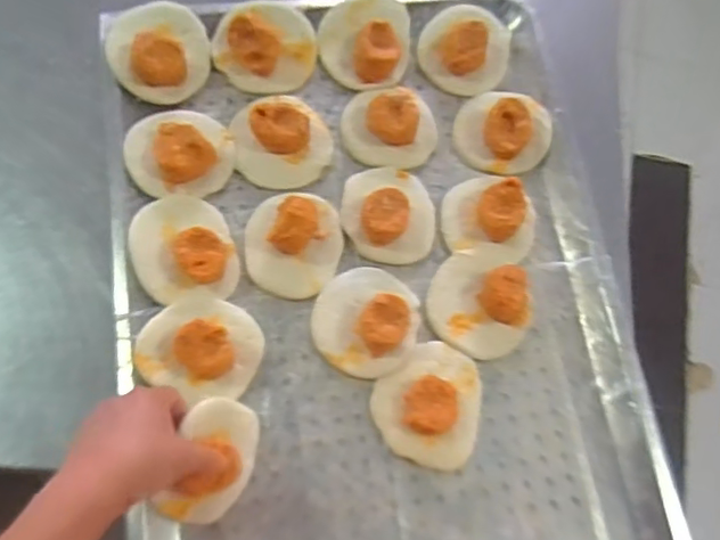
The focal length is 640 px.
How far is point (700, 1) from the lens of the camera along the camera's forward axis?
5.529 ft

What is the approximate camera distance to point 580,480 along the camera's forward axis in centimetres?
45.5

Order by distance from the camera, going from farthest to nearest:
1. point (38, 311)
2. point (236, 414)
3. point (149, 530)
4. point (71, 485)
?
point (38, 311) > point (236, 414) > point (149, 530) > point (71, 485)

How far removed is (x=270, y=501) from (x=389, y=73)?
1.263 feet

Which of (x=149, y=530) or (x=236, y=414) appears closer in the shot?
(x=149, y=530)

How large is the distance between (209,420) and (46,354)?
15.2 centimetres

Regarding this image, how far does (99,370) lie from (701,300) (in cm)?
124.3

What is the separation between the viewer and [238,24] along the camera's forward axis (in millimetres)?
582

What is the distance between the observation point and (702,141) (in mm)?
1738

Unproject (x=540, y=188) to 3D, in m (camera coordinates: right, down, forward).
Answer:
(0.154, -0.066, 0.564)

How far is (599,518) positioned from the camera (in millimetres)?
438

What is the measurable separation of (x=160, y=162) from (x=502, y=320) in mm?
301

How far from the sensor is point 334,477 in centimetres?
44.6

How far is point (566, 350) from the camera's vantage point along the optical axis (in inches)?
19.81

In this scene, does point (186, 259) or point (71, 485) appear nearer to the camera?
point (71, 485)

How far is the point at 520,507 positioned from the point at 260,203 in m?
0.32

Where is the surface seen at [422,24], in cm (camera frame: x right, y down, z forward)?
(5.7, -21.6, 62.7)

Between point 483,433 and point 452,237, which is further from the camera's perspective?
point 452,237

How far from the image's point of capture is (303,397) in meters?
0.48

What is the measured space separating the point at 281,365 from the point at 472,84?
0.31m

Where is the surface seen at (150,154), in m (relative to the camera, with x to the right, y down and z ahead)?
(-0.169, -0.089, 0.545)

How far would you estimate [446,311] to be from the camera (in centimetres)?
50.5

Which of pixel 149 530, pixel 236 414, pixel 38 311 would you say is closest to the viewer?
pixel 149 530
